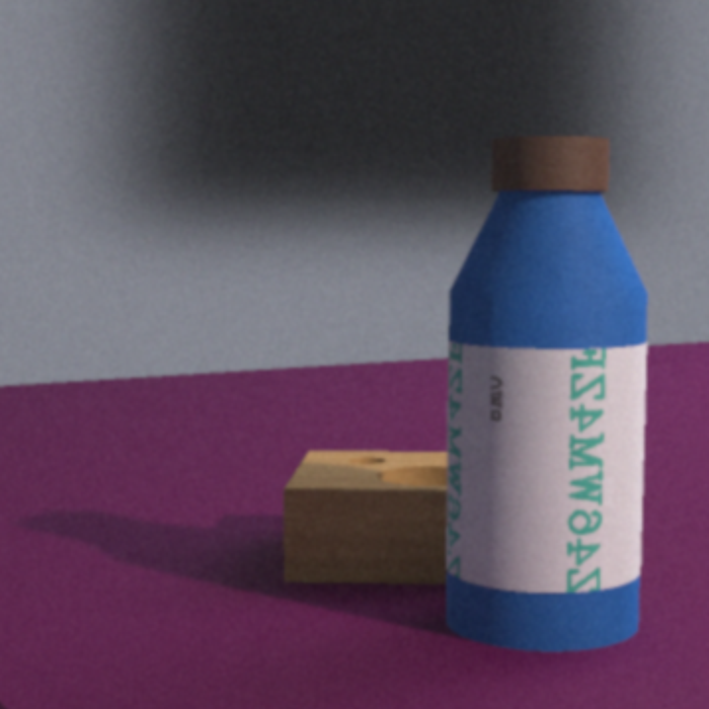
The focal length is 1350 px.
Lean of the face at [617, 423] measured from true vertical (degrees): 0°
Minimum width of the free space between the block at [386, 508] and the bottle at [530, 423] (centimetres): 1.3 cm
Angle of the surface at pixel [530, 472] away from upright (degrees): 0°
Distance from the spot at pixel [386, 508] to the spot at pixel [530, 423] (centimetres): 8.1 cm
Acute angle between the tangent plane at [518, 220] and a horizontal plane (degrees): 63°
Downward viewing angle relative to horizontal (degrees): 5°
